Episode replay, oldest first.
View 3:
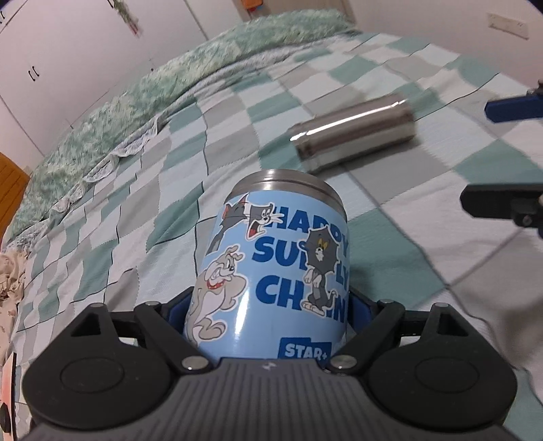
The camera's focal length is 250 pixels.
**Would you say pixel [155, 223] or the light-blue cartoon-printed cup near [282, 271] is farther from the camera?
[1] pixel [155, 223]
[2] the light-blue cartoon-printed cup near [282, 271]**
[1]

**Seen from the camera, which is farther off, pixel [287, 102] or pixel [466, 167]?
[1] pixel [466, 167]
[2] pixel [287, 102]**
[2]

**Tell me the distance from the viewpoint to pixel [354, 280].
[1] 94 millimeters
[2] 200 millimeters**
[2]

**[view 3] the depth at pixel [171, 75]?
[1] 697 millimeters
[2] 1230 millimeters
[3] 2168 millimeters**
[1]

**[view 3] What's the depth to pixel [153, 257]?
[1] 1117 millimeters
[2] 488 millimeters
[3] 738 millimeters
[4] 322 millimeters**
[4]

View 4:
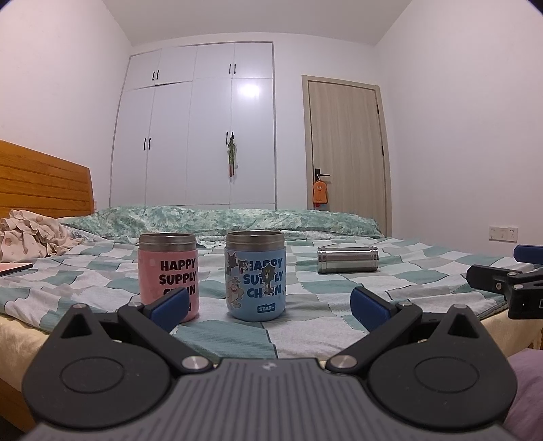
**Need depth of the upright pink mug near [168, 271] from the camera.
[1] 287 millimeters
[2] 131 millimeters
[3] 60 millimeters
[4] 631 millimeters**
[1]

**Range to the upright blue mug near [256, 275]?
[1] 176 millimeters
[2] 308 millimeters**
[2]

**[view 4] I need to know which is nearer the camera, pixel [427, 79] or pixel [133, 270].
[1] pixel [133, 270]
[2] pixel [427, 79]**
[1]

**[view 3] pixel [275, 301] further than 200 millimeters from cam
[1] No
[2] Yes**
[1]

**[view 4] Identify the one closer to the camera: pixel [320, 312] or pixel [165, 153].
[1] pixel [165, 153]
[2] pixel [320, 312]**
[2]

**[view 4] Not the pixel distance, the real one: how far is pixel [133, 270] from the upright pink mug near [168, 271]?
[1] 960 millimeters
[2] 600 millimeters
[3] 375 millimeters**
[3]

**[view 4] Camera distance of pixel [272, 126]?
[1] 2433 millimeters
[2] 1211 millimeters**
[1]

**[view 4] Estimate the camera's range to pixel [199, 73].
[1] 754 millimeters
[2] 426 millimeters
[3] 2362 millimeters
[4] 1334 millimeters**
[3]

